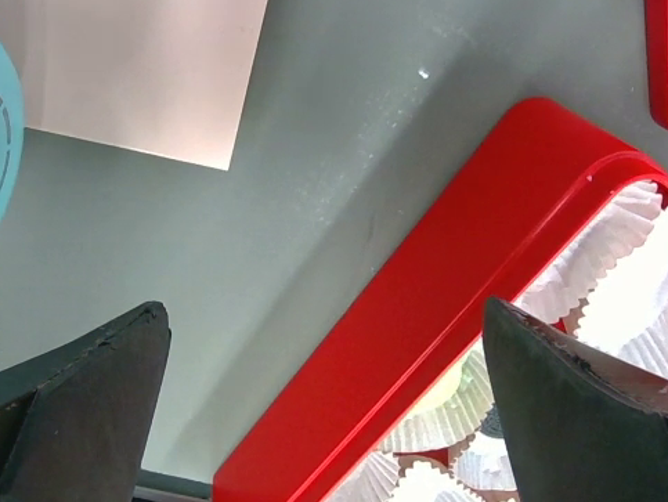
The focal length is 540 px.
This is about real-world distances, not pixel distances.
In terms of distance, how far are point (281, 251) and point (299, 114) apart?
2.17 inches

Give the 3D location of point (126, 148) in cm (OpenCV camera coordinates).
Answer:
(-6.5, -3.2, 16.6)

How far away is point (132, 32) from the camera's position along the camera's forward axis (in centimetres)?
15.1

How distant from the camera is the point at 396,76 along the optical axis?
0.184 m

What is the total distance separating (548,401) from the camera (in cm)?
10.5

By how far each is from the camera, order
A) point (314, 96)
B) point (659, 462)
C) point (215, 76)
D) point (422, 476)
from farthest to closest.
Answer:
point (422, 476), point (314, 96), point (215, 76), point (659, 462)

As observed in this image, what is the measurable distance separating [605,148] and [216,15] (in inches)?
4.52

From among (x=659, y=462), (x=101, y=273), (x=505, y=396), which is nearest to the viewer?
(x=659, y=462)

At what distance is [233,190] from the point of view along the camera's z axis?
19.7 cm

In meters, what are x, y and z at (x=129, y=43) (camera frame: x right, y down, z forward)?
(-0.059, -0.060, 0.152)

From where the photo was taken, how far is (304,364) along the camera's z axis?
24.2 cm

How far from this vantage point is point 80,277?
0.206 m

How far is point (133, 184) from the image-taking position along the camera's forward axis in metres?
0.190

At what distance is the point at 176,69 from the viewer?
15.7cm

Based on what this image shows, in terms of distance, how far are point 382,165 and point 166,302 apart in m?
0.102

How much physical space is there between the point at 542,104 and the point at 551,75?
0.018 meters

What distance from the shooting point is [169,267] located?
0.689 ft

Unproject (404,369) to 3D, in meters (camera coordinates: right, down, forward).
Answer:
(0.023, 0.038, 0.176)

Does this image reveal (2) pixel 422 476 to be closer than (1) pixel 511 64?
No

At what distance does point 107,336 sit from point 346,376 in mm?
111

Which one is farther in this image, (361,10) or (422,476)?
(422,476)

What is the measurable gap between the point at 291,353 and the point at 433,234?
0.087 m

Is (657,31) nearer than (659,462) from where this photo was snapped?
No
